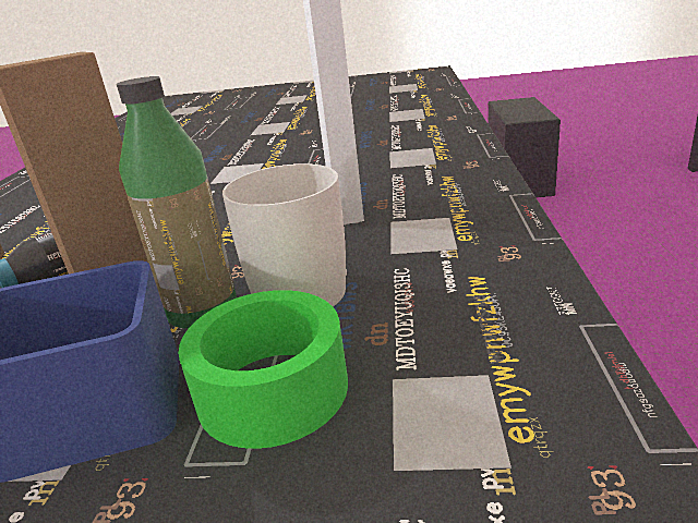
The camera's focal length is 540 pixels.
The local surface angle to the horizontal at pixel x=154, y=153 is 65 degrees.
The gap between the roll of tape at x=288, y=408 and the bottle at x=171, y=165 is 0.057m.
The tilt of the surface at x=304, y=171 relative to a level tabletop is 90 degrees.
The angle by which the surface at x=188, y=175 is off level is 90 degrees.
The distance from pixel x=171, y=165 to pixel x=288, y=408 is 0.194m.
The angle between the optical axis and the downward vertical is 62 degrees.
